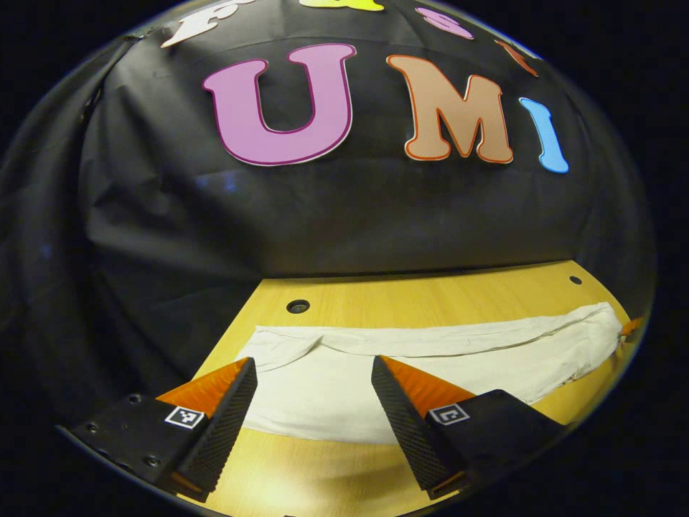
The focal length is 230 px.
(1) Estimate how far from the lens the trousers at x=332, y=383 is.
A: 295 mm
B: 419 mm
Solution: A
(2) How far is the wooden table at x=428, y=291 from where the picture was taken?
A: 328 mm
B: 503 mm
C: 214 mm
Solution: B
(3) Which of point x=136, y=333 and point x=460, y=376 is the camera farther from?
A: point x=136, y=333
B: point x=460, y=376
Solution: A
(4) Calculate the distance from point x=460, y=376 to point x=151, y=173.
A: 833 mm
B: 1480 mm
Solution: A
